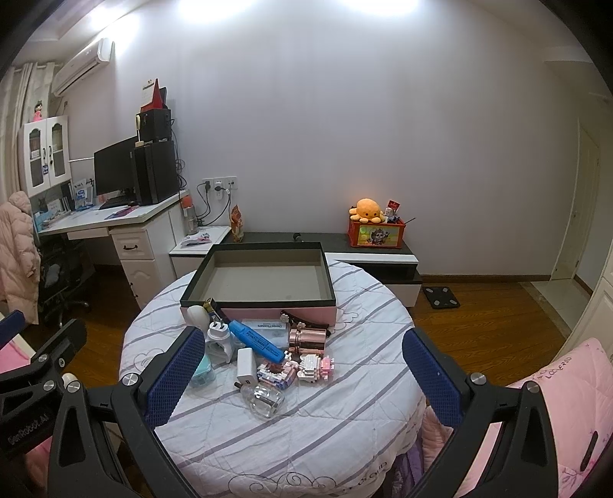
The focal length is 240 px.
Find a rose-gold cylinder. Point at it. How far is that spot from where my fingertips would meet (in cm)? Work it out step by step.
Where the fingertips would meet: pixel (303, 327), depth ≈ 12.9 cm
Rose-gold cylinder: pixel (307, 341), depth ≈ 34.3 cm
Forward = object depth - fingertip depth = 34.3 - 12.9 = 21.4 cm
Right of the fingertips ≈ 0.7 cm
Down from the fingertips ≈ 8.2 cm
Straight-line distance = √(forward² + right² + down²) = √(21.4² + 0.7² + 8.2²) = 22.9 cm
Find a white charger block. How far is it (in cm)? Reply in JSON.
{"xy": [245, 364], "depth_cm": 30.3}
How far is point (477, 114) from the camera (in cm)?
108.3
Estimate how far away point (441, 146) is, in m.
1.25
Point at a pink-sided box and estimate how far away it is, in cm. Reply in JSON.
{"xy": [252, 280], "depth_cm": 53.6}
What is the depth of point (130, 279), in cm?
119.2
